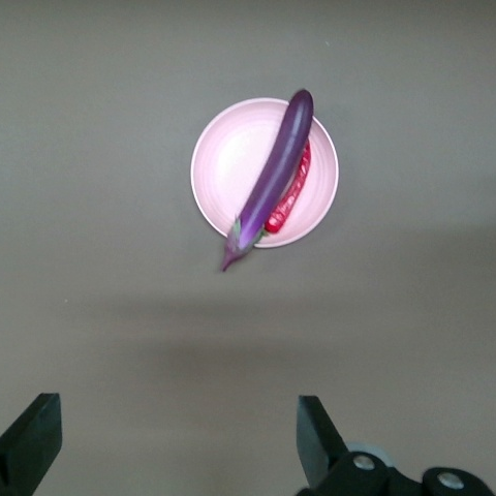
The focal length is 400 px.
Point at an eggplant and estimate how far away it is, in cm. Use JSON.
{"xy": [271, 180], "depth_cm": 49.8}
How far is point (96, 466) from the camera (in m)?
0.617
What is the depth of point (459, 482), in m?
0.093
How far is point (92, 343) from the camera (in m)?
0.599
